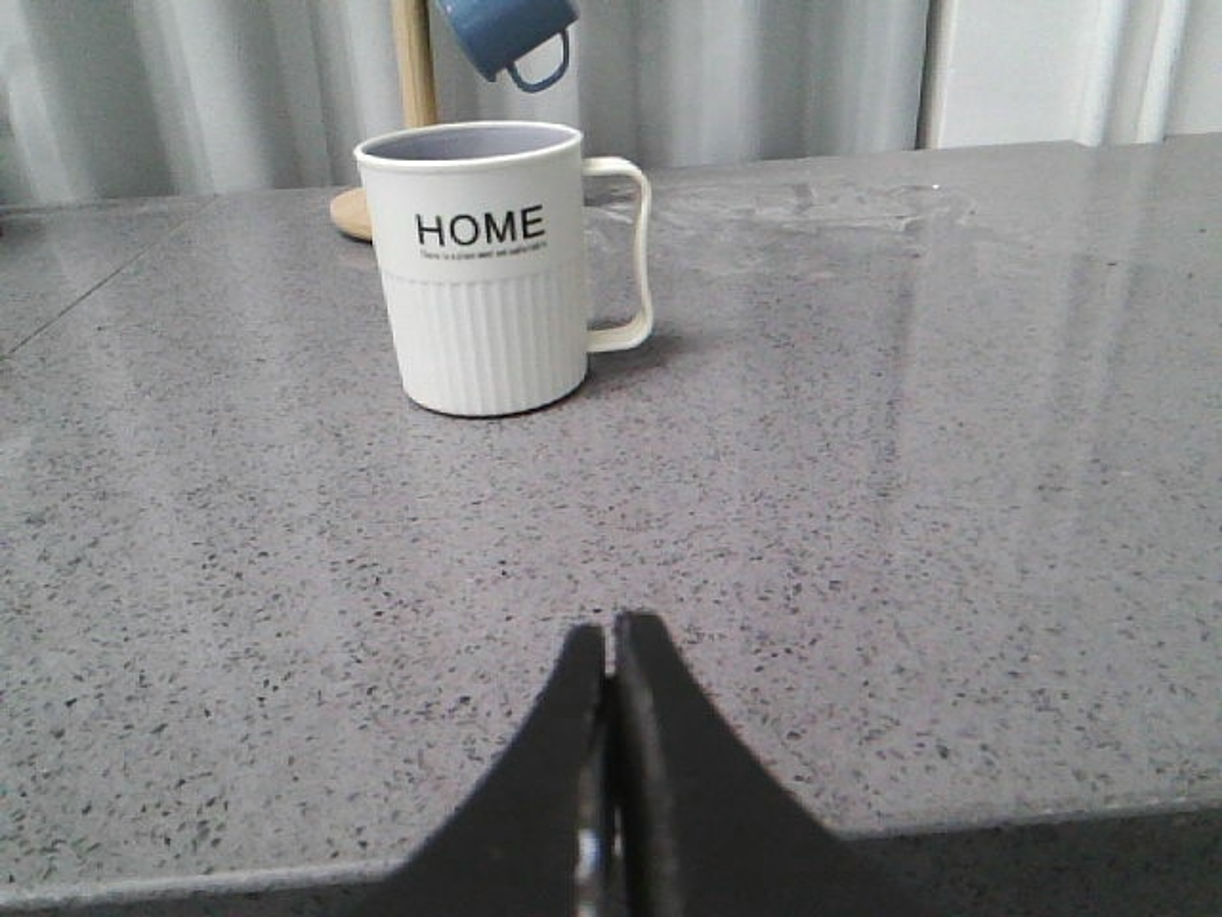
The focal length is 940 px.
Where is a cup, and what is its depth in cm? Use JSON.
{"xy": [487, 268], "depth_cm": 33.2}
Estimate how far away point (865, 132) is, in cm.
77.6
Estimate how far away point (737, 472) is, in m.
0.319
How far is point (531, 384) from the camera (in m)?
0.361
